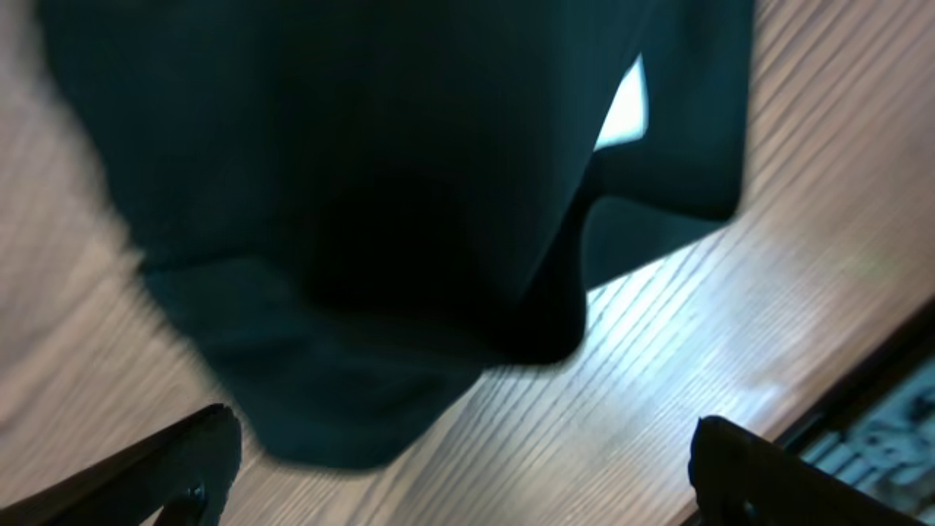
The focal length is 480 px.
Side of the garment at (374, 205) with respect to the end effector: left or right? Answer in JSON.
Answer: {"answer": "left"}
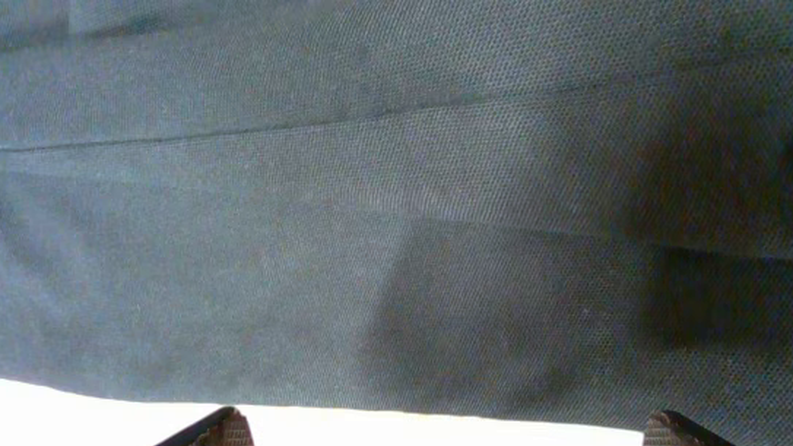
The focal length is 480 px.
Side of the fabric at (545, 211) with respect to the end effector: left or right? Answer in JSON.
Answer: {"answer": "right"}
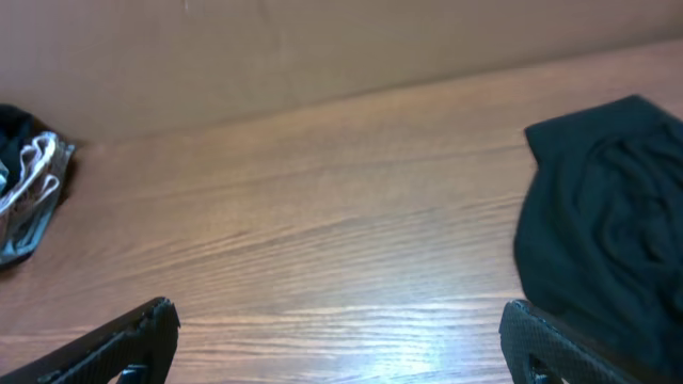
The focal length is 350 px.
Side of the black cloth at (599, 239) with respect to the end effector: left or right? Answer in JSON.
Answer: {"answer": "right"}
